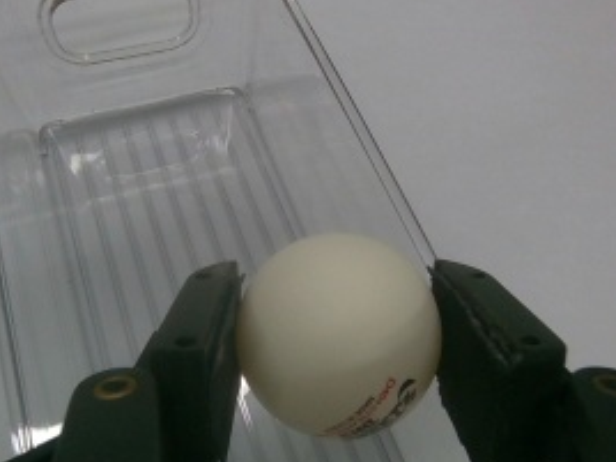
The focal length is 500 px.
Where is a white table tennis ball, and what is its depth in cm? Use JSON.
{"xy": [339, 318], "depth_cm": 7.6}
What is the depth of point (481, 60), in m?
0.257
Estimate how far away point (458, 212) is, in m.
0.219
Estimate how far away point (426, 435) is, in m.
0.179
